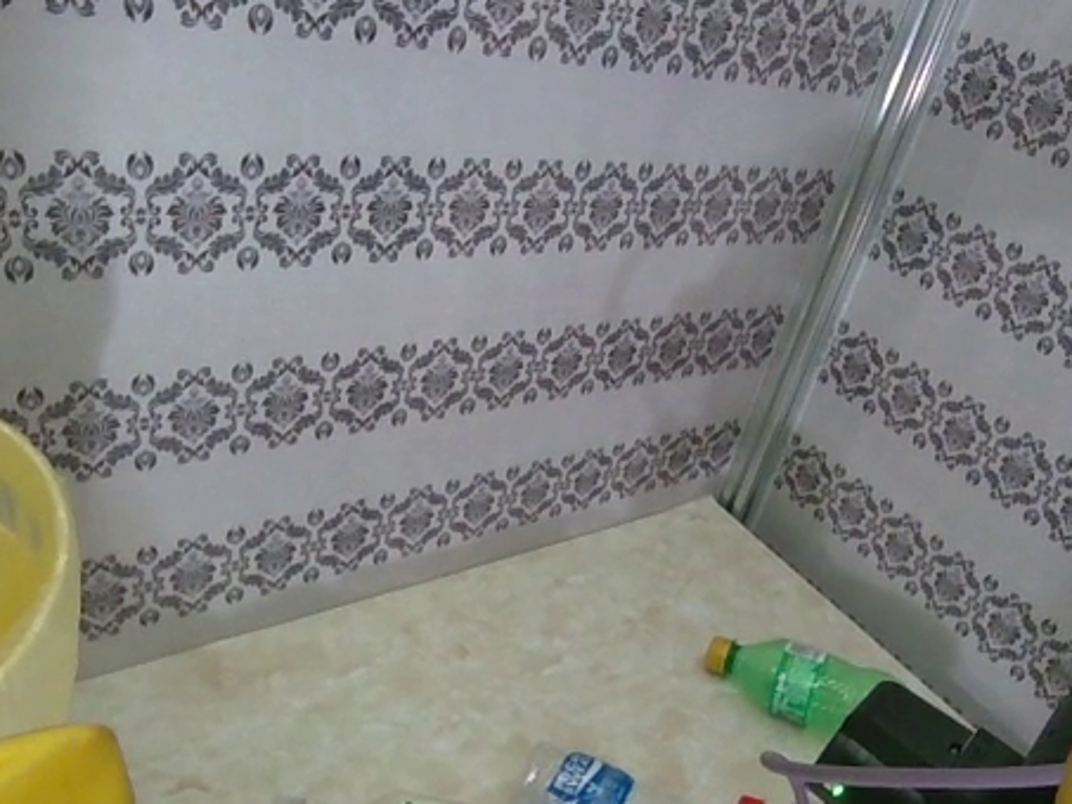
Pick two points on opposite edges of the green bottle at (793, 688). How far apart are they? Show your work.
Physical span ≈ 6.1 cm
Opposite edges: (783, 720), (807, 648)
Apparent span = √((807 − 783)² + (720 − 648)²) = 76 px
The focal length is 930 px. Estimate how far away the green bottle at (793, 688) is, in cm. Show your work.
Depth = focal length × physical span / apparent span = 930 × 6.1 / 76 = 74.6 cm
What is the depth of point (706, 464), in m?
0.982
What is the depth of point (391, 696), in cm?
69.7
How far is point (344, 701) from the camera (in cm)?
68.3
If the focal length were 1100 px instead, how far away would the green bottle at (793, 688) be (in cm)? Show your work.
Depth = focal length × physical span / apparent span = 1100 × 6.1 / 76 = 88.3 cm
